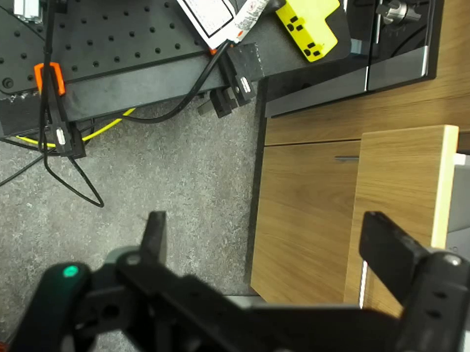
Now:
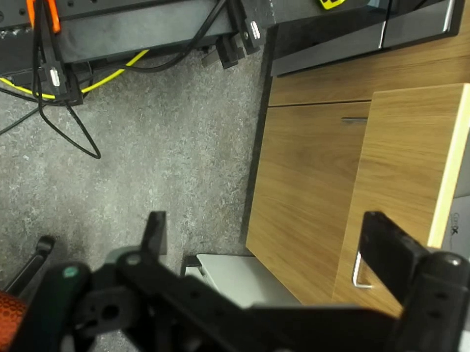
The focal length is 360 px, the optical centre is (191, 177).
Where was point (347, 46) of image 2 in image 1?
[335, 89]
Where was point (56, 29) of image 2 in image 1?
[61, 92]
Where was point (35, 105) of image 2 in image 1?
[38, 153]
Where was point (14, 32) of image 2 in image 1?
[23, 96]
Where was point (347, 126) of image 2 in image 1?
[341, 165]
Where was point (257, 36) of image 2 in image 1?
[247, 90]
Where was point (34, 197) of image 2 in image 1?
[37, 244]
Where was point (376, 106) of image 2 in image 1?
[366, 146]
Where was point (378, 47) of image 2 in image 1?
[364, 90]
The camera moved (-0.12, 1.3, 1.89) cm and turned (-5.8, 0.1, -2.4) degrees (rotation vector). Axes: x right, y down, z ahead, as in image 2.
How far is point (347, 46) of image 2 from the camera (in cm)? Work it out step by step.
Same point in image 1: (335, 89)
Lens distortion: small
Without the rotation = (335, 89) rotated by (5.8, -0.1, 2.4) degrees = (343, 56)
Disparity in y = 56 - 46 = 10 px
Pixels from centre = 56 - 177 = -121 px
Depth = (focal length * move down - pixels from centre * move ahead) / disparity = (360 * 1.3 - (-121) * 1.89) / 10 = (468 - (-228.69)) / 10 = 696.69 / 10 = 69.7 cm
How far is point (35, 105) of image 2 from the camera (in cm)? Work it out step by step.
Same point in image 1: (38, 153)
Lens distortion: small
Without the rotation = (38, 153) rotated by (5.8, -0.1, 2.4) degrees = (37, 109)
Disparity in y = 109 - 105 = 4 px, too small to triangulate
Depth ≈ 110.2 cm
